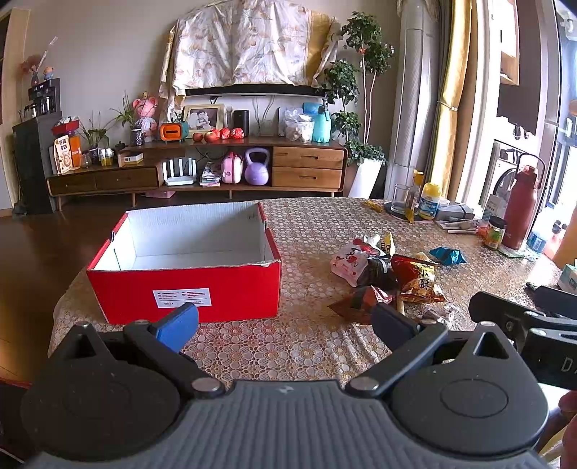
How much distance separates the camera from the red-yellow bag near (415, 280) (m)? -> 0.41 meters
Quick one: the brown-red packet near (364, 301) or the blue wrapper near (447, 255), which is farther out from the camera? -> The blue wrapper
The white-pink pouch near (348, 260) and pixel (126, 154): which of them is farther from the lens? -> Pixel (126, 154)
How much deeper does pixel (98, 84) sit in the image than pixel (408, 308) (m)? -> 1.18 meters
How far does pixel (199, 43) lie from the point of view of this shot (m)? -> 1.53 meters
